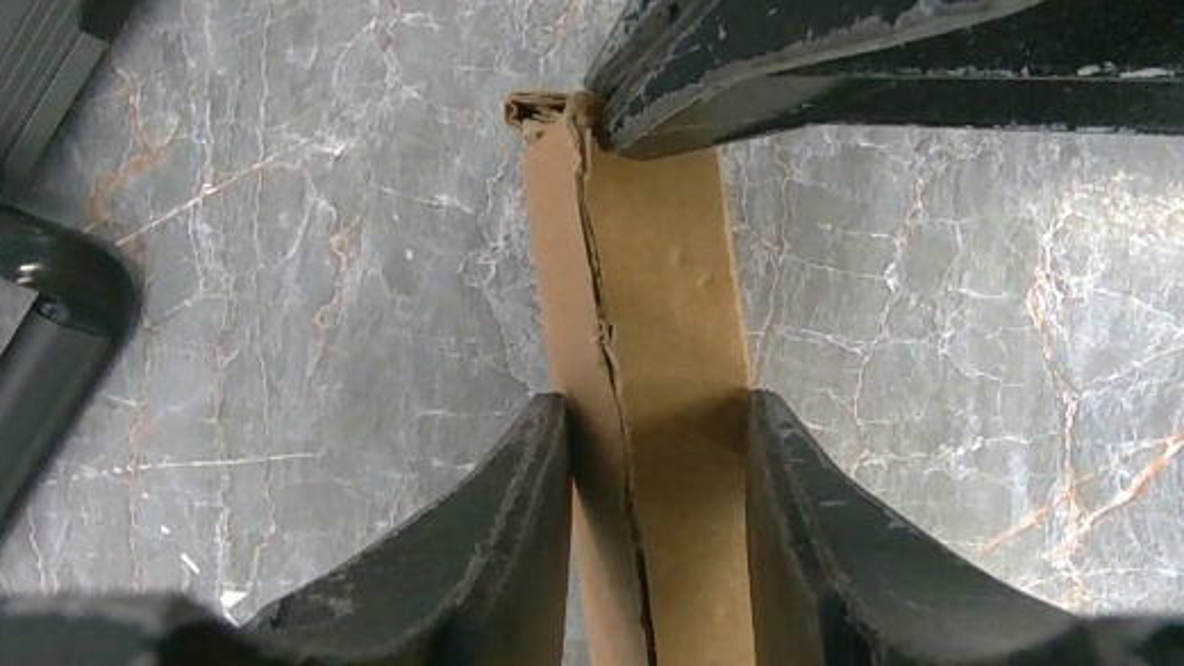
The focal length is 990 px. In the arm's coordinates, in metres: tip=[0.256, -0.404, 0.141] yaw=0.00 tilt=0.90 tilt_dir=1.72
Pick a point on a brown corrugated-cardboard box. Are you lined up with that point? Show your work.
Brown corrugated-cardboard box: at (626, 219)
Going straight down, the gripper lands at: (659, 414)
Error right in the image ≈ -0.004 m
Error up in the image ≈ 0.029 m
Image right, in the arm's axes = (cos(yaw), sin(yaw)) = (cos(0.00), sin(0.00)) = (1.000, 0.000)
Image up, in the arm's axes = (-sin(yaw), cos(yaw)) = (0.000, 1.000)
Move = error right × image right + error up × image up = -0.004 × (1.000, 0.000) + 0.029 × (0.000, 1.000) = (-0.004, 0.029) m
Target = tip + move = (0.256, -0.404) + (-0.004, 0.029) = (0.252, -0.375) m
Distance to move = √((-0.004)² + 0.029²) = 0.029 m
Lined up (within 0.02 m)? 0.029 ≥ 0.02, so no
